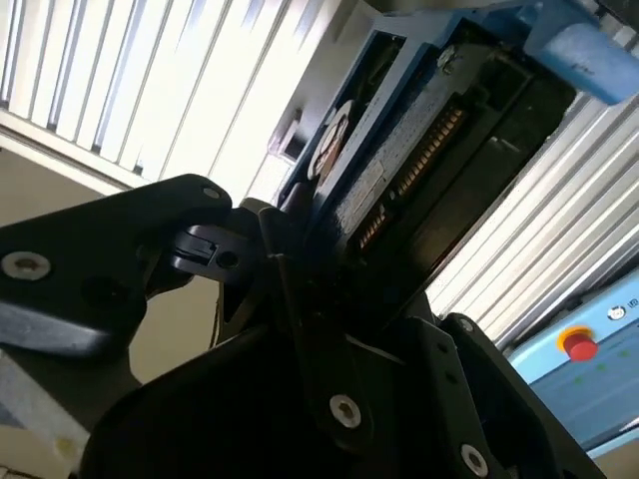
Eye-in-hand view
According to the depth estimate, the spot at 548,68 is 7.6 centimetres from the camera.
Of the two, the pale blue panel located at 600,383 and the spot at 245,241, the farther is the pale blue panel located at 600,383.
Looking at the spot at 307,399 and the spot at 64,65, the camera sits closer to the spot at 307,399.
